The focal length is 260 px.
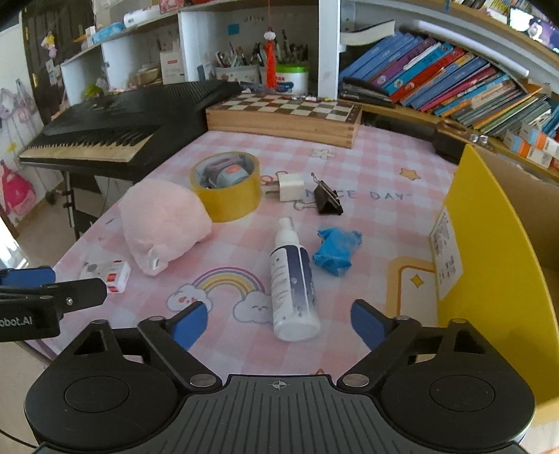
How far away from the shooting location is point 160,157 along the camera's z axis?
39.5cm

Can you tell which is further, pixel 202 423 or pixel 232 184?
pixel 232 184

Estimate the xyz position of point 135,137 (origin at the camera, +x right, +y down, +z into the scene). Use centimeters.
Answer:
(-30.2, -21.7, 44.9)

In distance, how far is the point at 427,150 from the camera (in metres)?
0.422

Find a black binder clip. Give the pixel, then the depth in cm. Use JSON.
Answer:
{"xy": [327, 200], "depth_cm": 28.0}

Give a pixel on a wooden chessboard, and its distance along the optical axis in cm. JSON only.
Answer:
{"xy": [283, 116], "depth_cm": 40.7}

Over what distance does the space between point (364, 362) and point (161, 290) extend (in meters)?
0.201

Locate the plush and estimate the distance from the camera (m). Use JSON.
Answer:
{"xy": [162, 222], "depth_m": 0.192}

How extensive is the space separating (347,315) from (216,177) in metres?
0.197

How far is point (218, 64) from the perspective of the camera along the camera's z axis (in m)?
0.670

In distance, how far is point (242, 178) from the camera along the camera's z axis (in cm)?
27.7

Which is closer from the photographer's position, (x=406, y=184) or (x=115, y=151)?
(x=406, y=184)

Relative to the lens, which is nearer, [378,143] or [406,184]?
[406,184]

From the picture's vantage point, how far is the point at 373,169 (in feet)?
1.183

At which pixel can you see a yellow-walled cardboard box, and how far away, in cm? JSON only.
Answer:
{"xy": [496, 251], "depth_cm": 12.1}

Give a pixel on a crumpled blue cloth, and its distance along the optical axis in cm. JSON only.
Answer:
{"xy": [336, 251], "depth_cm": 21.7}

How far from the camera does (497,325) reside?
103mm

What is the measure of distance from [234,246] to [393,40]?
0.555 metres

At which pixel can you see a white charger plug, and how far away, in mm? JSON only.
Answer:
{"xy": [289, 187], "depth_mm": 288}

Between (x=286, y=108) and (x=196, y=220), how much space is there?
1.033 ft

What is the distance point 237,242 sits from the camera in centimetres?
25.7

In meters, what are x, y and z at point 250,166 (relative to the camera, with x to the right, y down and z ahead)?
(-0.035, -0.086, 0.291)

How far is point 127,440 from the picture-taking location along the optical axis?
0.107ft
